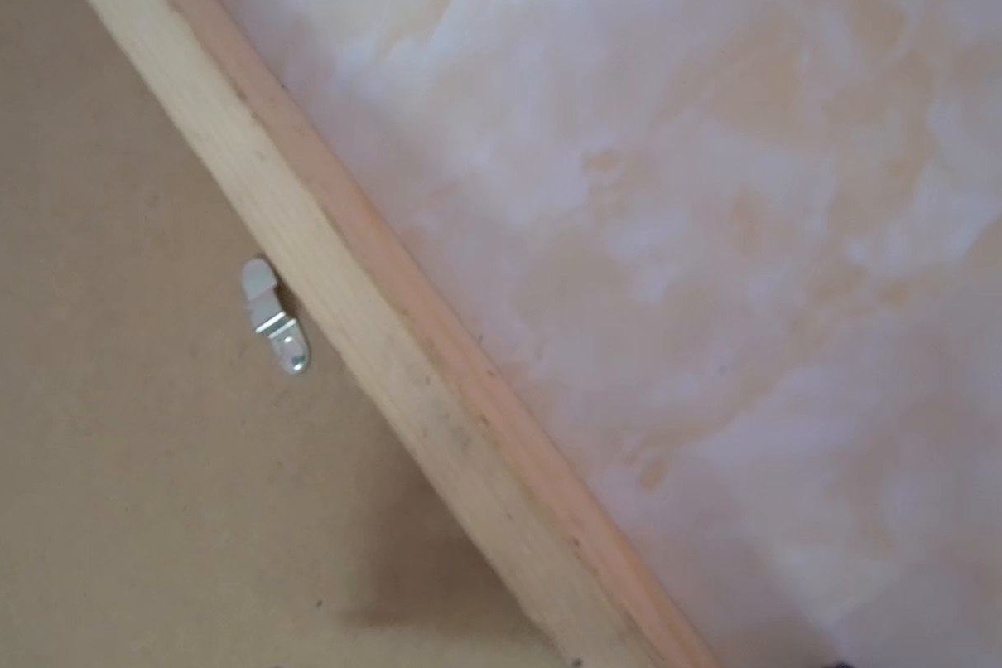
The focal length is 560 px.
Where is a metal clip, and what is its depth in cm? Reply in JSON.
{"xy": [270, 315], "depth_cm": 12.1}
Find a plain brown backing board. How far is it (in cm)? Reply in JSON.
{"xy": [77, 519], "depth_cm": 14.7}
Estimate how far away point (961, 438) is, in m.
0.085
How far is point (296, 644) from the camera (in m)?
0.128
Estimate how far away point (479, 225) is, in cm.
10.6
